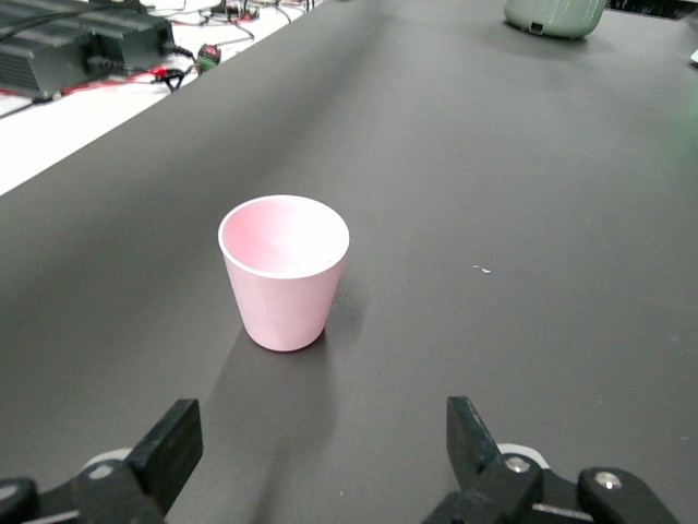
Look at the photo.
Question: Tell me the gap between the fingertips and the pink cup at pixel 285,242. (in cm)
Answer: 15.0 centimeters

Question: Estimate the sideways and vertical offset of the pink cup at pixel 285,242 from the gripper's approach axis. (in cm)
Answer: left 3.6 centimeters; up 6.7 centimeters

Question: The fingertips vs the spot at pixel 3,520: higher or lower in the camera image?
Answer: higher

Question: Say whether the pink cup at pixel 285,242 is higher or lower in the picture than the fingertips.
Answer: higher

